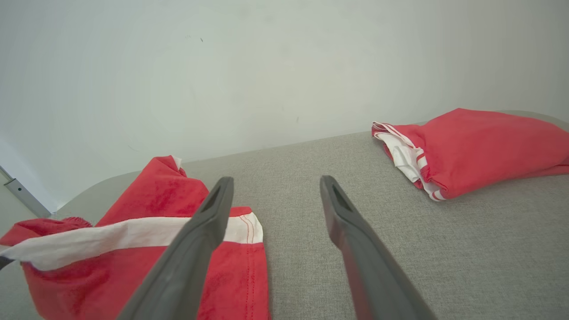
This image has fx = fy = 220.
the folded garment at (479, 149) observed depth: 23.0 centimeters
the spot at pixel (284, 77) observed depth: 52.7 centimeters
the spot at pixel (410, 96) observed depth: 50.3 centimeters
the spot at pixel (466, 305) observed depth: 14.6 centimeters
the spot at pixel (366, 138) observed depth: 38.3 centimeters
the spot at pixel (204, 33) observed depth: 50.6 centimeters
